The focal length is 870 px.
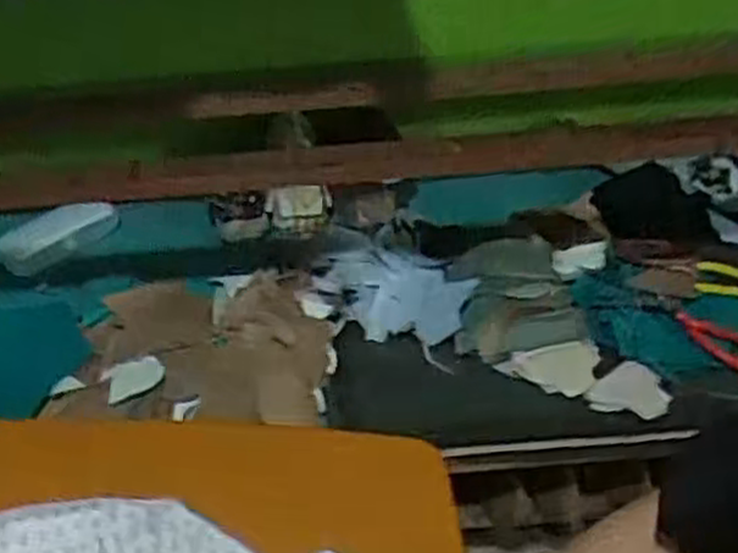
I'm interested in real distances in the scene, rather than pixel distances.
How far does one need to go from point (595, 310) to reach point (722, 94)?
0.314 m

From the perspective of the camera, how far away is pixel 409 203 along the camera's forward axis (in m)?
1.102

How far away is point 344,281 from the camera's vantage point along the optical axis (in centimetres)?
100.9

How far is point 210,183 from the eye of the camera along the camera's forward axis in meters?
0.812

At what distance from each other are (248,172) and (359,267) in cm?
24.8

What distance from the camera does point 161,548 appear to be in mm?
651

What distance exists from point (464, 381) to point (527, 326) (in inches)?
3.54

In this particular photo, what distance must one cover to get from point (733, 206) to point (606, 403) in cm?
33.8

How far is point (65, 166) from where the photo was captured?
1038 mm

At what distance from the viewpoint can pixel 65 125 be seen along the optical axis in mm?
966

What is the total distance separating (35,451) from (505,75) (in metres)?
0.618

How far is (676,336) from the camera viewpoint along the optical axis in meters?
0.942

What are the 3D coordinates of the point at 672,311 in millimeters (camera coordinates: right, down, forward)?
(315, 35, 959)

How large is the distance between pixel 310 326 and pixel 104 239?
302 millimetres

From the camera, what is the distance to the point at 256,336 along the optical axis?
3.075ft

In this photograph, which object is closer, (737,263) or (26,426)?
(26,426)

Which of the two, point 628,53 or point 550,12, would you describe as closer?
point 628,53

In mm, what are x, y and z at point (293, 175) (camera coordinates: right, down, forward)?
(-70, -94, 797)

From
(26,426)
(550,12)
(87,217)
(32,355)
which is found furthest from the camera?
(550,12)

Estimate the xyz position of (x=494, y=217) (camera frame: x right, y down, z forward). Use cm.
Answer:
(15.7, -7.5, 112.1)

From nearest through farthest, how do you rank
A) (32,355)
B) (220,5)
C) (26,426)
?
1. (26,426)
2. (220,5)
3. (32,355)

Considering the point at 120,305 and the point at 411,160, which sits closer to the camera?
the point at 411,160

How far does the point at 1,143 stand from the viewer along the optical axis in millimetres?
981
